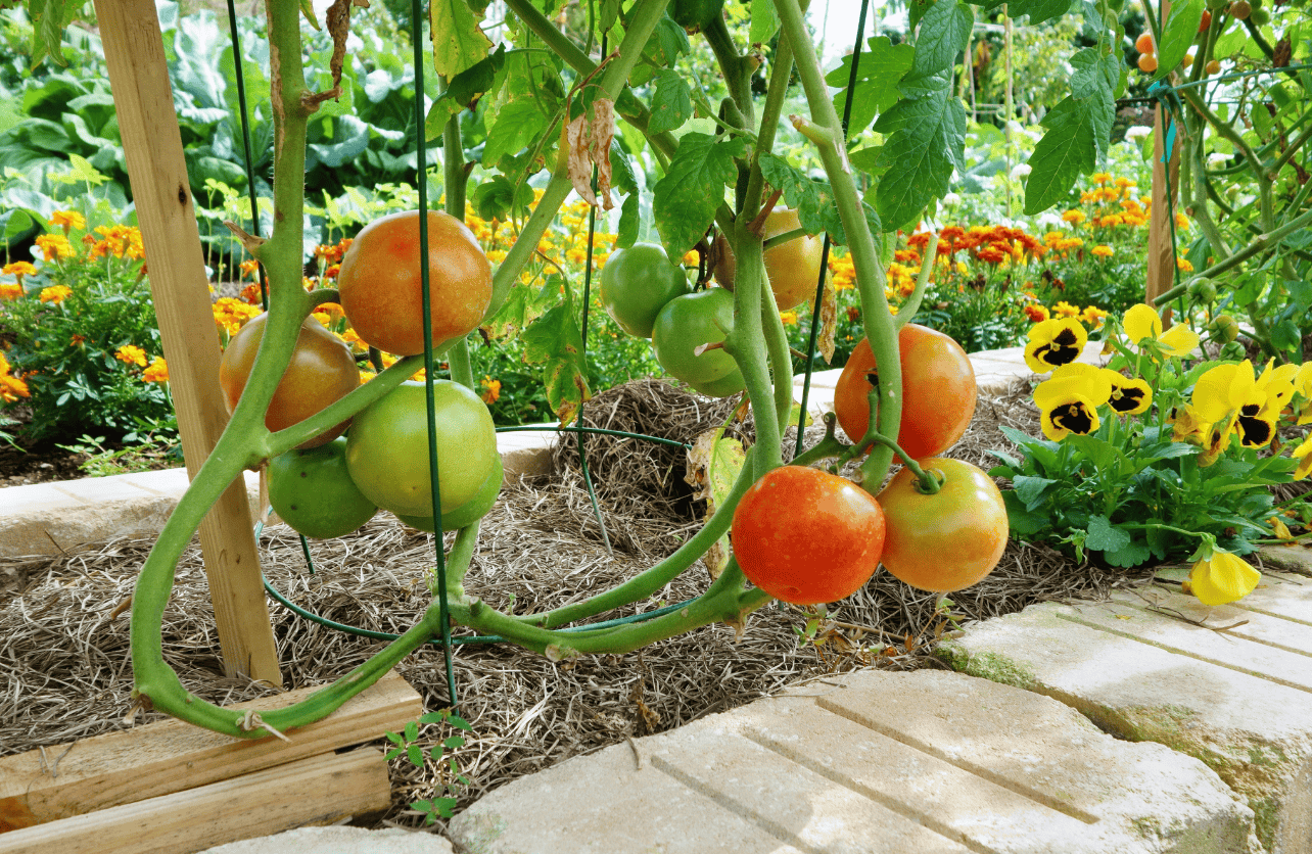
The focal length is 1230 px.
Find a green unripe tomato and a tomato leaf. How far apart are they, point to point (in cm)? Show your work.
Green unripe tomato: at (407, 447), depth ≈ 60.6 cm
Tomato leaf: at (919, 153), depth ≈ 59.5 cm
Gap in the image plane ≈ 28.8 cm
Depth gap = 60.6 − 59.5 = 1.1 cm
Distance = √(gap in the image plane² + depth gap²) = √(28.8² + 1.1²) = 28.8 cm
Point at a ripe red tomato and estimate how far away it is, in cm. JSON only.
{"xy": [401, 282], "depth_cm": 58.9}
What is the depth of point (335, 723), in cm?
68.0
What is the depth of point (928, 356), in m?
0.587
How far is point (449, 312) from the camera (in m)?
0.602
